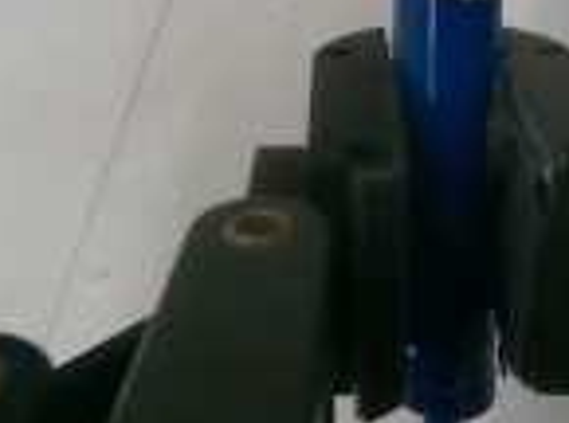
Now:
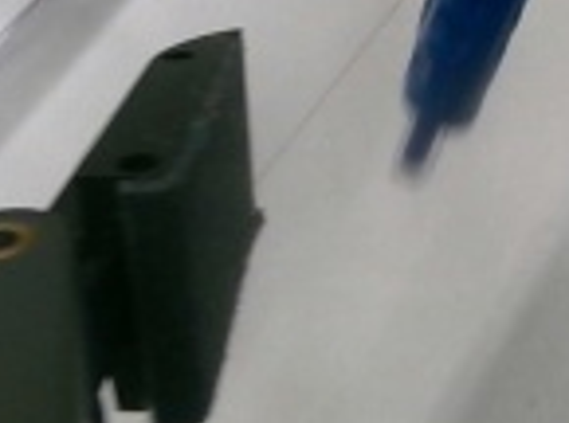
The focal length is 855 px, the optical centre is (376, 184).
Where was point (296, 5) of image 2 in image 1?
out of view
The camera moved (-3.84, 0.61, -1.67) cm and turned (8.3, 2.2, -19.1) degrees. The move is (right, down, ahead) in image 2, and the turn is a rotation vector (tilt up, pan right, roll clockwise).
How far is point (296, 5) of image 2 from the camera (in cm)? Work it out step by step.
In image 1: out of view, so can't triangulate
Depth ≈ 21.7 cm
